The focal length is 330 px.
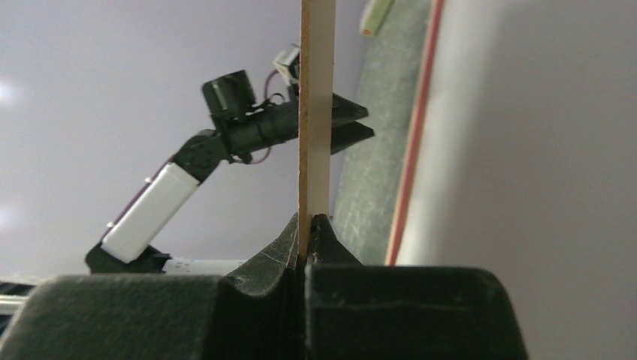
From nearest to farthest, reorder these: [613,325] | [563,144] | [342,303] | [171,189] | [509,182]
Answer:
[342,303] < [613,325] < [563,144] < [509,182] < [171,189]

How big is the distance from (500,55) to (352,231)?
454mm

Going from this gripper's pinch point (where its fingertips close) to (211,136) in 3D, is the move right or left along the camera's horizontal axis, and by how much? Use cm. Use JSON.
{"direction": "left", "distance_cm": 16.1}

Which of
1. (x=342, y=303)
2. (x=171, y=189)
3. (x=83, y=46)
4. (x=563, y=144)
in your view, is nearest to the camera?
(x=342, y=303)

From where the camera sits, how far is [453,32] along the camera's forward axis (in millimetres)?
413

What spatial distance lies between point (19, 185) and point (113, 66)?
363mm

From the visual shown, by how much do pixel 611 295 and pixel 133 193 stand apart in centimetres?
89.2

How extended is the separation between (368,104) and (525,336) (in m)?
0.559

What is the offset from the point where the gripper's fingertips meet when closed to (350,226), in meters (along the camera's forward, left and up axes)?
(0.565, -0.063, -0.086)

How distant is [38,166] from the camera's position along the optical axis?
0.762 meters

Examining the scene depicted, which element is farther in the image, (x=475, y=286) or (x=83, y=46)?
(x=83, y=46)

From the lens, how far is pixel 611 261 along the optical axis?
197 mm

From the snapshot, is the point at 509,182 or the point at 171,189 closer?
the point at 509,182

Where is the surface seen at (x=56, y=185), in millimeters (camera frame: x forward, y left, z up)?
(775, 644, -17)

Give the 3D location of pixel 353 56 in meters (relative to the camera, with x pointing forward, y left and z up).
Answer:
(0.826, -0.074, 0.310)

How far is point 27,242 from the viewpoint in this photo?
79.1cm

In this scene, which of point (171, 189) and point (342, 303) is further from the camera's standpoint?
point (171, 189)

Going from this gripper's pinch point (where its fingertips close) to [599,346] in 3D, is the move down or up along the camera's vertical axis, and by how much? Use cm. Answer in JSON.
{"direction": "down", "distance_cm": 8.4}

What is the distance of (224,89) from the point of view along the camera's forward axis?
1.517 feet

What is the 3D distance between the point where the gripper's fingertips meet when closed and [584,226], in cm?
19.3

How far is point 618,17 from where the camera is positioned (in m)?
0.216

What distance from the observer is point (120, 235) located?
0.491m

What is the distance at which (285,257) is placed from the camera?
9.0cm

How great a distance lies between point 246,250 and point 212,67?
476 millimetres

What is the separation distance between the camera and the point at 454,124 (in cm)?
38.3

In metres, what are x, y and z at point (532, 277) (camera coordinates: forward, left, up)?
(0.248, -0.160, -0.076)

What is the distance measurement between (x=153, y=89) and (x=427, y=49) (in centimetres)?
63.3
